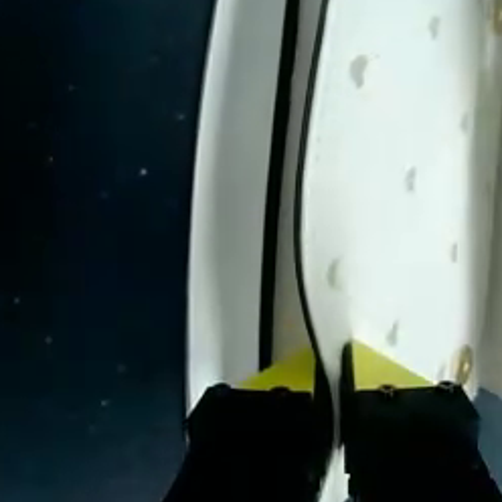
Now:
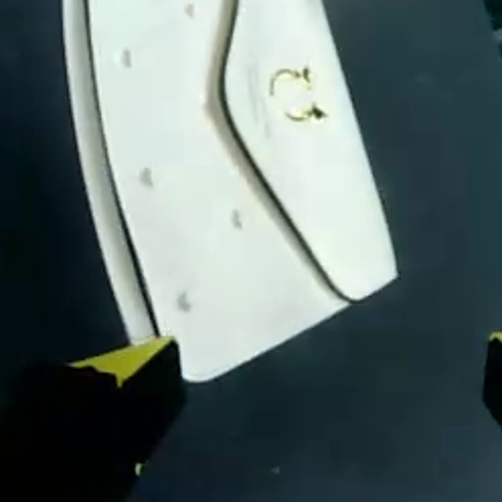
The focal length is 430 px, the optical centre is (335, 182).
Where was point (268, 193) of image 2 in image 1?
moved
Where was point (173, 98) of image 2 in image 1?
[421, 134]
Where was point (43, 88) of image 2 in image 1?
[173, 12]
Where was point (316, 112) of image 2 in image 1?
moved
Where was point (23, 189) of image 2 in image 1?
[98, 168]
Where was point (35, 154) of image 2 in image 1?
[132, 116]
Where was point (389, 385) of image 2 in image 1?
hidden
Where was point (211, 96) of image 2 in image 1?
moved
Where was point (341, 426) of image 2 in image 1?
out of view
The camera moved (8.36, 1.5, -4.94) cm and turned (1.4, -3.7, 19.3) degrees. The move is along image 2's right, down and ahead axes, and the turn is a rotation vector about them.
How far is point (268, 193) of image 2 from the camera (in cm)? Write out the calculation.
Same point in image 1: it moved, so can't triangulate
Depth by eye ≈ 17.1 cm
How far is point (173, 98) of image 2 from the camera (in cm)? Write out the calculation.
Same point in image 1: (421, 134)
Lens distortion: too large to triangulate
Depth by eye ≈ 15.1 cm
